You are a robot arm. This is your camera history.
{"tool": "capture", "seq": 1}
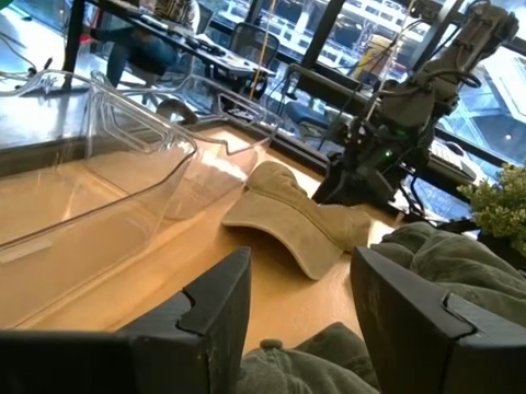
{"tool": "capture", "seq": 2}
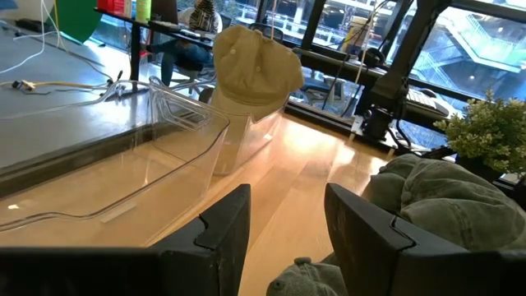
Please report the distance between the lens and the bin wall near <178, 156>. 419 millimeters.
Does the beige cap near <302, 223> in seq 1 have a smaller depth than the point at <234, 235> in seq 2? No.
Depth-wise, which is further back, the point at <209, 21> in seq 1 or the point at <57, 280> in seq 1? The point at <209, 21> in seq 1.
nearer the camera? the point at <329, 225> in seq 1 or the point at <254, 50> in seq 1 The point at <329, 225> in seq 1.
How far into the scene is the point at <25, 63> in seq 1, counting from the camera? 2879 millimeters.
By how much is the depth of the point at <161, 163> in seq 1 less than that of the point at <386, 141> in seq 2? 340 millimeters.
